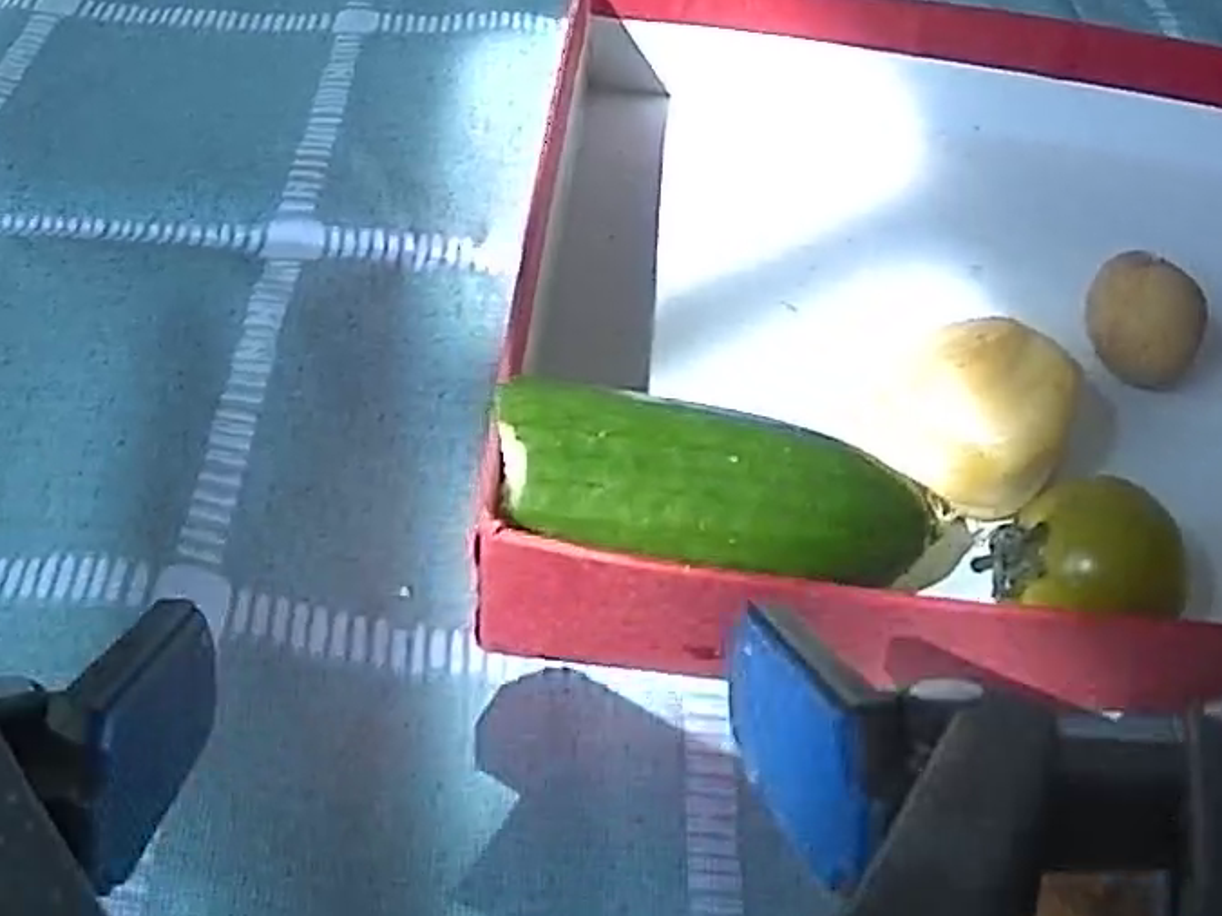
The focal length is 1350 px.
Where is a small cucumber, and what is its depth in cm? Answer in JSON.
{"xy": [601, 467], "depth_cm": 20.9}
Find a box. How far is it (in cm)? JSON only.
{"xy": [782, 183], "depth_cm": 32.3}
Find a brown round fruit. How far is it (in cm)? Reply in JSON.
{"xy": [1145, 305], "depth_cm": 26.0}
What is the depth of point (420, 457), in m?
0.258
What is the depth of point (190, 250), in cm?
29.7
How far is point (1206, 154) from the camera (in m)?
0.334
